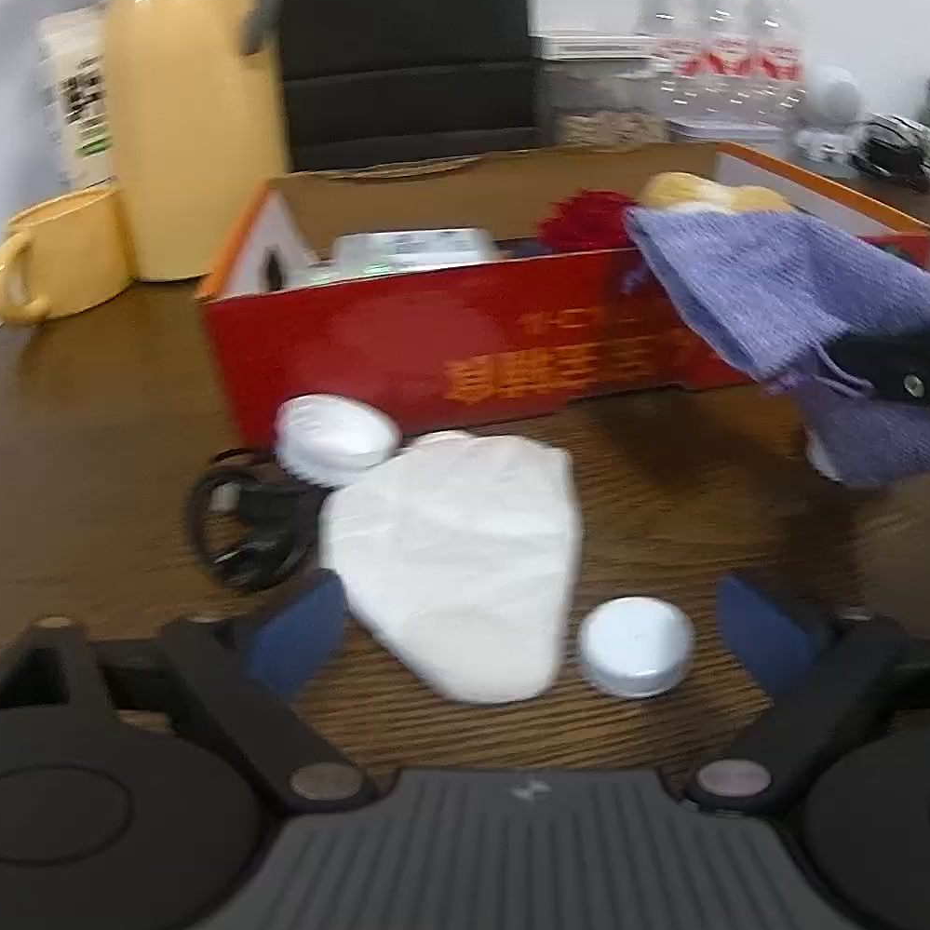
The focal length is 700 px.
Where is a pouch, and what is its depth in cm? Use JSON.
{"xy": [799, 289], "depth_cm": 20.2}
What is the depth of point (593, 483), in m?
0.252
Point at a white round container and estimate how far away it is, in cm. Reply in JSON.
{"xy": [333, 438], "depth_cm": 23.3}
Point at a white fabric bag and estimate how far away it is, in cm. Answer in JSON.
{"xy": [459, 568], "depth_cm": 20.0}
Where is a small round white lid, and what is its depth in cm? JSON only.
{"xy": [636, 647], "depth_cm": 17.2}
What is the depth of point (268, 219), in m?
0.375
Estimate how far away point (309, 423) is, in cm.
23.6
